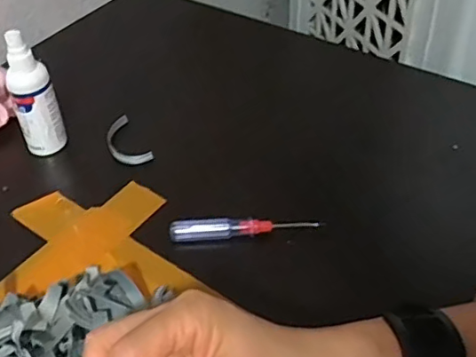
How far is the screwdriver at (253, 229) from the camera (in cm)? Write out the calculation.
Opposite edges: (169, 233), (320, 223)
Physical size across the view ≈ 12.3 cm
Size in pixels = √((320 - 169)² + (233 - 223)²) = 151 px
Focal length ≈ 560 px
Depth = focal length · physical size / size in pixels = 560 · 12.3 / 151 = 45.6 cm
